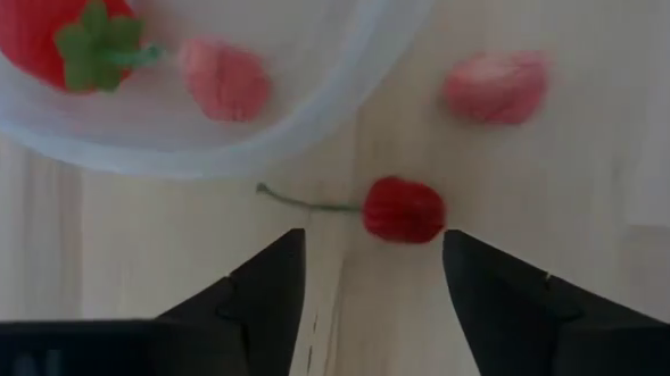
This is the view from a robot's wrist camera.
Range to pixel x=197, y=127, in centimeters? About 14.3 cm
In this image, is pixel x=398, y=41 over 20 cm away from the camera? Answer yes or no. No
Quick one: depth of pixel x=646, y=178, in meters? About 0.119 m
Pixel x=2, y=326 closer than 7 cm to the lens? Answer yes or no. Yes
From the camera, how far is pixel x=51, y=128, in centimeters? About 15.3 cm
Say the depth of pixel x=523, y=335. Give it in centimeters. About 6.7 cm
